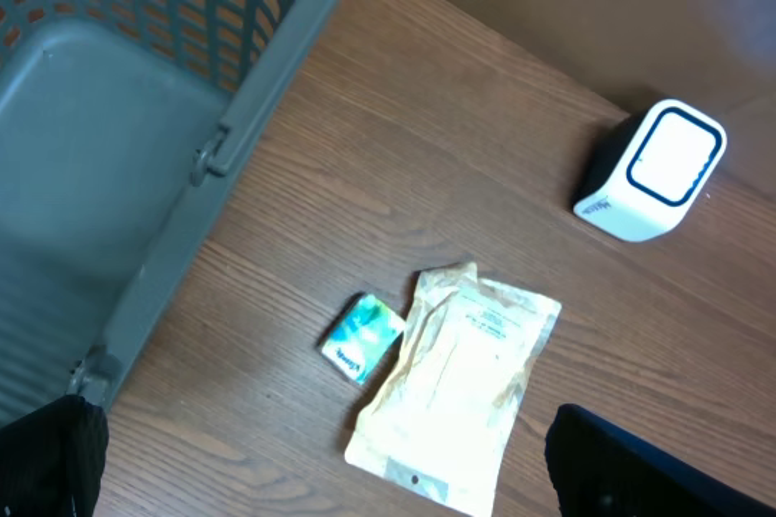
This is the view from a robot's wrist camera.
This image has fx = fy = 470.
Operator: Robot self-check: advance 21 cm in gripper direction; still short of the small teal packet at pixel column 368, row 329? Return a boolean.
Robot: true
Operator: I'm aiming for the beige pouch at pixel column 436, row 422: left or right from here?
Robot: right
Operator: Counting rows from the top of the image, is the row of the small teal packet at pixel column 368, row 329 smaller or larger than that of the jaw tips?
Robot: smaller
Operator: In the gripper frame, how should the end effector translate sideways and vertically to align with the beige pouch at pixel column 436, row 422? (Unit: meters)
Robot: 0.108 m right, 0.257 m down
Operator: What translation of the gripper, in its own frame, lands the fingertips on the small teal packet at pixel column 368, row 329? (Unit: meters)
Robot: 0.045 m right, 0.180 m down, 0.296 m forward
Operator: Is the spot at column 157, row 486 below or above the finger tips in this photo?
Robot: below
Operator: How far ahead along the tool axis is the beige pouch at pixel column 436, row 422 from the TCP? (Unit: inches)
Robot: 10.0 in
